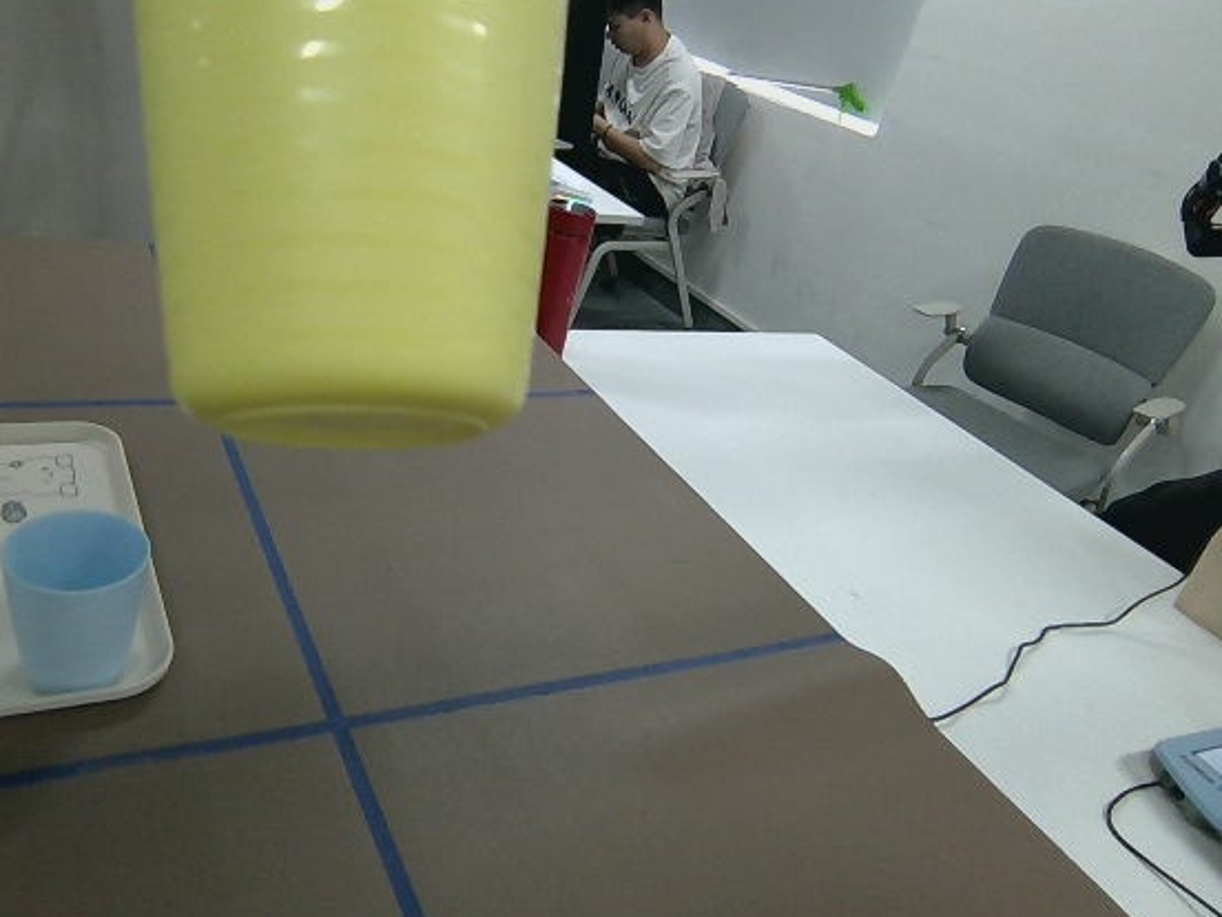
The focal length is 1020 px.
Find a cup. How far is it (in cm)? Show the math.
Position in the image: (74, 565)
Edge pixels: (70, 513), (92, 687)
Size in pixels = √((92 - 70)² + (687 - 513)²) = 175 px
Physical size ≈ 9.8 cm
Depth = focal length · physical size / size in pixels = 1020 · 9.8 / 175 = 57.1 cm
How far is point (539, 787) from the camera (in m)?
0.587
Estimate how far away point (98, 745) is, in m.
0.552
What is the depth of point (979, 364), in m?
2.522
